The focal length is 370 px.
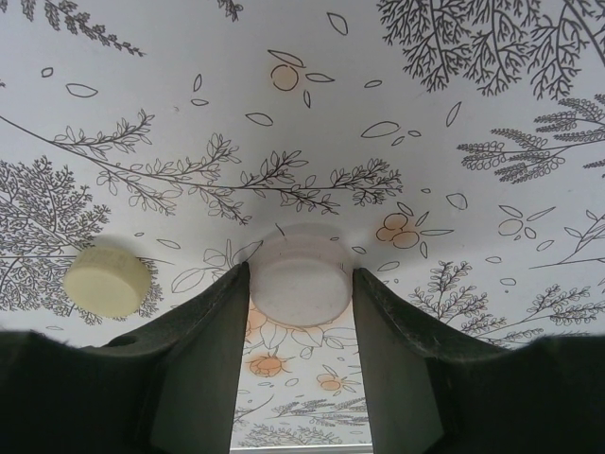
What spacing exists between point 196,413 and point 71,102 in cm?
9.4

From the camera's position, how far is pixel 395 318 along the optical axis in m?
0.091

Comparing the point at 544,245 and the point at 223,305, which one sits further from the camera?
the point at 544,245

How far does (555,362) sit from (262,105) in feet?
0.310

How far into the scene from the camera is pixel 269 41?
97 mm

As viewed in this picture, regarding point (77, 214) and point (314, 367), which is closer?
point (77, 214)

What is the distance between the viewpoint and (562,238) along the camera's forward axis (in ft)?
0.443

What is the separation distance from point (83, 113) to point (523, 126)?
0.131m

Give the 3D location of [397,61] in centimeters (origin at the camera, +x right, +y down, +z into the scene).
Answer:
(2.5, -4.4, 9.9)

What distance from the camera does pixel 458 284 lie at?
0.496 ft

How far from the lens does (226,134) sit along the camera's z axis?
0.113 metres

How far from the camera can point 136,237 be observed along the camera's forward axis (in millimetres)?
140

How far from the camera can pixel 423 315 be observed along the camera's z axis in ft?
0.306

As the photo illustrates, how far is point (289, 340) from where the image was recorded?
178 mm

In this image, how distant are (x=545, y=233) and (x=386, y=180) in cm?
6.4

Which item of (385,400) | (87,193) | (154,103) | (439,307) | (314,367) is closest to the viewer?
(385,400)

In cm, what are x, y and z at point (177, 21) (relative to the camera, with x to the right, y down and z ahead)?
(-3.3, -5.2, 9.4)

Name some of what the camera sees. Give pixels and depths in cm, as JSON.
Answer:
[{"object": "desk", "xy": [284, 113], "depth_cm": 10.9}, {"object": "white cap", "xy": [299, 286], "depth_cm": 13.9}, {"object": "yellow-green cap", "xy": [107, 280], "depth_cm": 14.0}]
